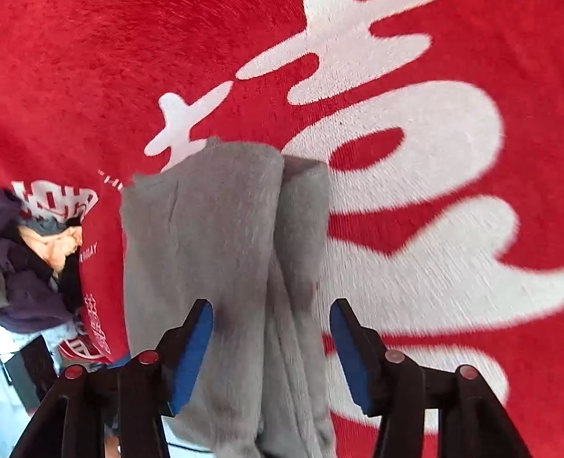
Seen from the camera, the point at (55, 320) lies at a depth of 60.8 cm.
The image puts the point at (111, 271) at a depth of 50.4 cm.
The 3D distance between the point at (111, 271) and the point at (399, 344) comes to 58.5 cm.
